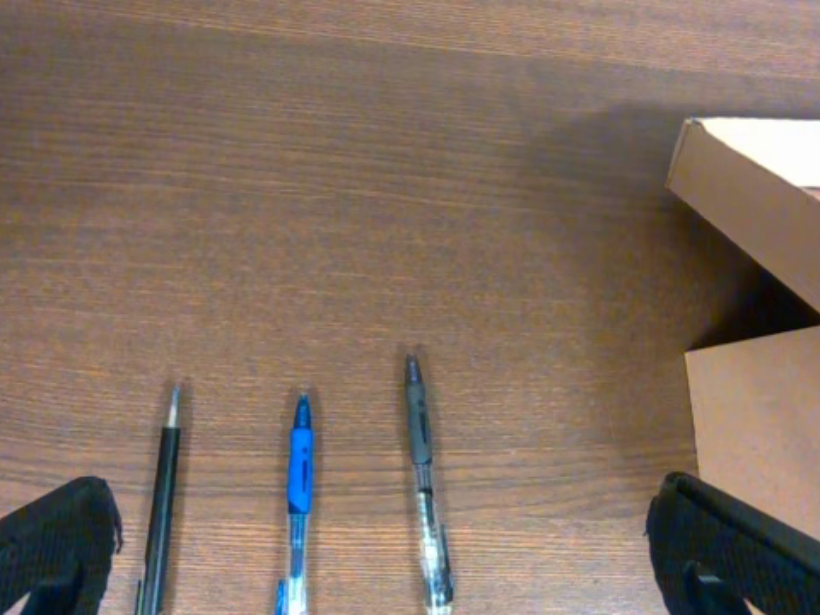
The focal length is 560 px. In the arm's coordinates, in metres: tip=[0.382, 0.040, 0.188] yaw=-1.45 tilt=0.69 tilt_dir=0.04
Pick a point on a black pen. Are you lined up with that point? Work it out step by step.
Black pen: at (152, 583)
Going straight down, the gripper lands at: (361, 460)
Error right in the picture ≈ -0.098 m
Error up in the picture ≈ -0.058 m
Picture right, in the arm's axes = (cos(yaw), sin(yaw)) = (cos(-1.45), sin(-1.45)) = (0.121, -0.993)
Picture up, in the arm's axes = (-sin(yaw), cos(yaw)) = (0.993, 0.121)
Move = error right × picture right + error up × picture up = -0.098 × (0.121, -0.993) + (-0.058) × (0.993, 0.121) = (-0.069, 0.090) m
Target = tip + move = (0.382, 0.040) + (-0.069, 0.090) = (0.313, 0.130) m
Distance to move = √((-0.069)² + 0.090²) = 0.113 m
Lined up (within 0.02 m)? 0.113 ≥ 0.02, so no
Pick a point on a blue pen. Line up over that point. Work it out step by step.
Blue pen: at (299, 470)
Going straight down, the gripper lands at: (361, 460)
Error right in the picture ≈ -0.031 m
Error up in the picture ≈ -0.005 m
Picture right, in the arm's axes = (cos(yaw), sin(yaw)) = (cos(-1.45), sin(-1.45)) = (0.121, -0.993)
Picture up, in the arm's axes = (-sin(yaw), cos(yaw)) = (0.993, 0.121)
Move = error right × picture right + error up × picture up = -0.031 × (0.121, -0.993) + (-0.005) × (0.993, 0.121) = (-0.009, 0.030) m
Target = tip + move = (0.382, 0.040) + (-0.009, 0.030) = (0.373, 0.070) m
Distance to move = √((-0.009)² + 0.030²) = 0.031 m
Already lined up (within 0.02 m)? 0.031 ≥ 0.02, so no
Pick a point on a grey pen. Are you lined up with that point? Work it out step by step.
Grey pen: at (433, 530)
Going straight down, the gripper lands at: (361, 460)
Error right in the picture ≈ 0.036 m
Error up in the picture ≈ -0.034 m
Picture right, in the arm's axes = (cos(yaw), sin(yaw)) = (cos(-1.45), sin(-1.45)) = (0.121, -0.993)
Picture up, in the arm's axes = (-sin(yaw), cos(yaw)) = (0.993, 0.121)
Move = error right × picture right + error up × picture up = 0.036 × (0.121, -0.993) + (-0.034) × (0.993, 0.121) = (-0.029, -0.040) m
Target = tip + move = (0.382, 0.040) + (-0.029, -0.040) = (0.353, 0.000) m
Distance to move = √((-0.029)² + (-0.040)²) = 0.049 m
Lined up (within 0.02 m)? 0.049 ≥ 0.02, so no
